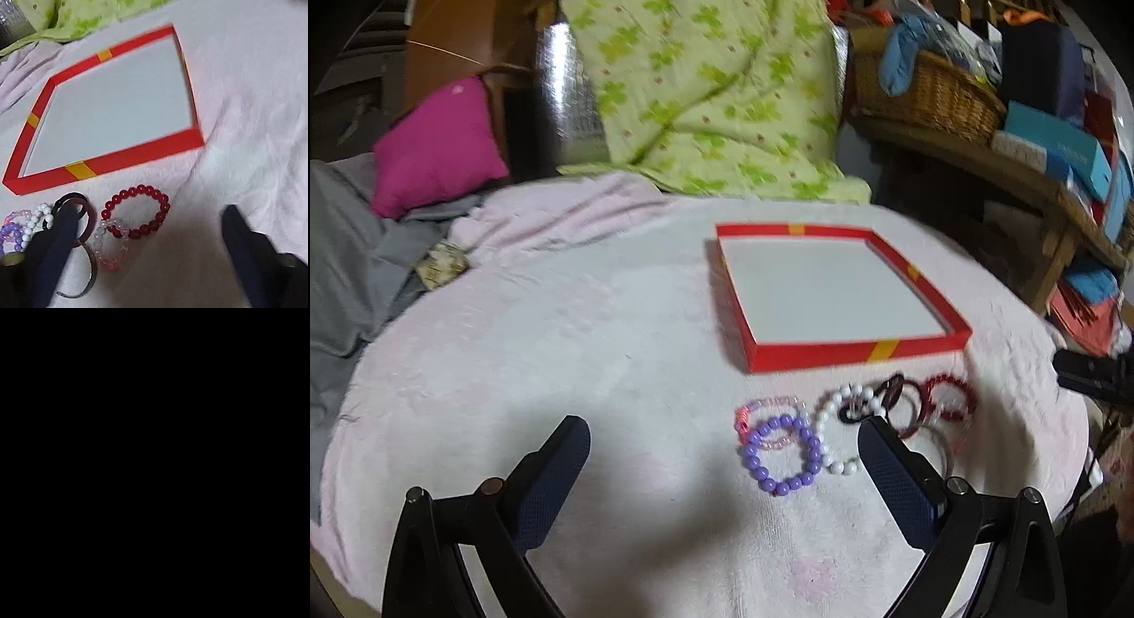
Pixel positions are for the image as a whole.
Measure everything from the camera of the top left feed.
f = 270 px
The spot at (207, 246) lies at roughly 20 cm from the camera.
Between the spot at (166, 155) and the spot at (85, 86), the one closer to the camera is the spot at (166, 155).
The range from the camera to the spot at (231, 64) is 34 cm.
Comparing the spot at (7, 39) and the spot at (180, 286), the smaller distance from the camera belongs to the spot at (180, 286).
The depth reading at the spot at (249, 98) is 29 cm.
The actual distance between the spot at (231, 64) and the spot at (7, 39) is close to 113 cm.
